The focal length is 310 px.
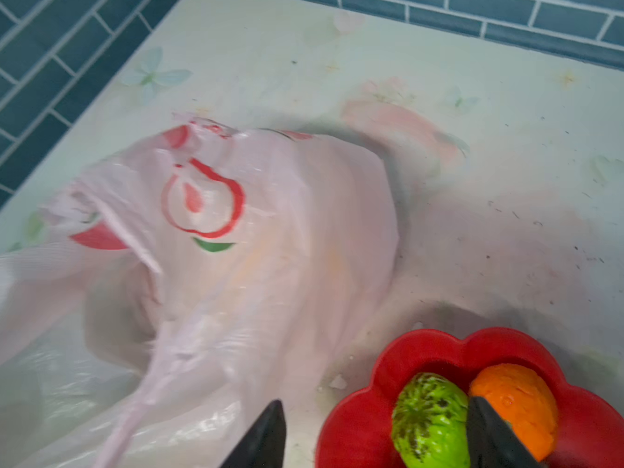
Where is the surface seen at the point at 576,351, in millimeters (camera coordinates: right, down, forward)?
(258, 108, 264)

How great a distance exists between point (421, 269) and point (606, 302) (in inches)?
7.51

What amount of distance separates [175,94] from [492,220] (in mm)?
497

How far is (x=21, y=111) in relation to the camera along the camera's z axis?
55.1 cm

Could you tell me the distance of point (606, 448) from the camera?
0.671 ft

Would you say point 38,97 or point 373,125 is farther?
point 38,97

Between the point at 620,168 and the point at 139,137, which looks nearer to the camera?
the point at 620,168

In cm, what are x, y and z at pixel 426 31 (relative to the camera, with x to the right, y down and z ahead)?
(18.0, -29.5, 46.4)

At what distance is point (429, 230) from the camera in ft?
1.14

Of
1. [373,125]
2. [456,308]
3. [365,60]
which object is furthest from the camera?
[365,60]

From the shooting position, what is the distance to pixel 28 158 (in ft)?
1.90

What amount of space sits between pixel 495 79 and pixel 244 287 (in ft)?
1.40

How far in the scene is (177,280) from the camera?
214 mm

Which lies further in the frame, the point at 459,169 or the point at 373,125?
the point at 373,125

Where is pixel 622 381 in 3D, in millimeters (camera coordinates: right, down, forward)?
(291, 130, 245)

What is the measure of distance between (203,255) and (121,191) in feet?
0.21

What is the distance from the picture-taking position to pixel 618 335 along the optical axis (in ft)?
0.84

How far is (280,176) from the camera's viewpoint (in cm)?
22.5

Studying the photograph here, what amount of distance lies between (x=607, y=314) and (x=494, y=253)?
0.12m

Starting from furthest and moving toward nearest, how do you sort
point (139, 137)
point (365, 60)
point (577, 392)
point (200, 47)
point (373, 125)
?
point (200, 47)
point (139, 137)
point (365, 60)
point (373, 125)
point (577, 392)

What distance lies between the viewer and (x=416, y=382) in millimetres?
256

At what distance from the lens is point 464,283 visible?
0.32 metres

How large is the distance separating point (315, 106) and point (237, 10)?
26.5cm
